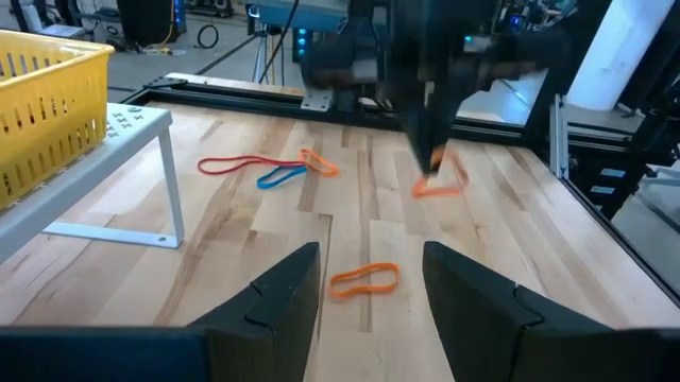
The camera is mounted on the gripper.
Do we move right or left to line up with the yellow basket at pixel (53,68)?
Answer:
Left
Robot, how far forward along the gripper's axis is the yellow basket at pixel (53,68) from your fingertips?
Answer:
7.8 cm
